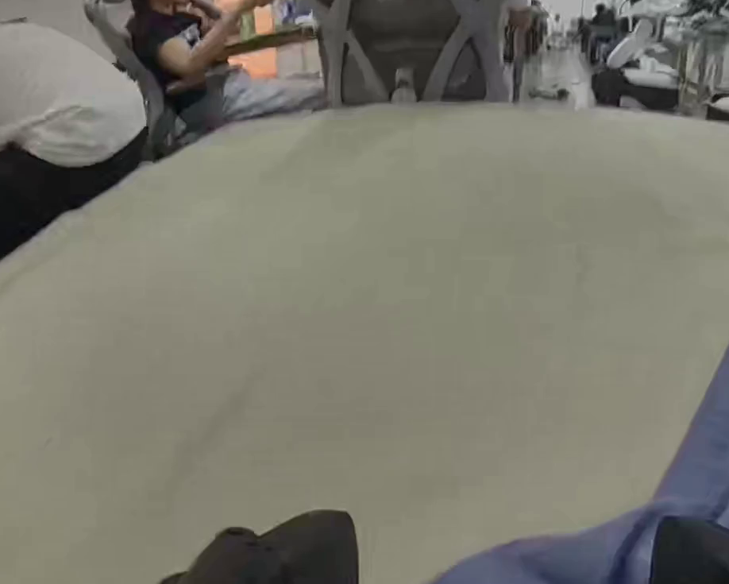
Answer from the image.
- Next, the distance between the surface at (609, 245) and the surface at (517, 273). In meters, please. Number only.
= 0.085
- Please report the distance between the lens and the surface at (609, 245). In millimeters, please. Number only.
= 299
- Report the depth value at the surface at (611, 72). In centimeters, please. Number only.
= 284.0
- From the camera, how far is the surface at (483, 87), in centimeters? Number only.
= 102.9
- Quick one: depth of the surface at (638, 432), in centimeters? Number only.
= 15.8
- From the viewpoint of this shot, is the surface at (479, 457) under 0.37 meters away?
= Yes.
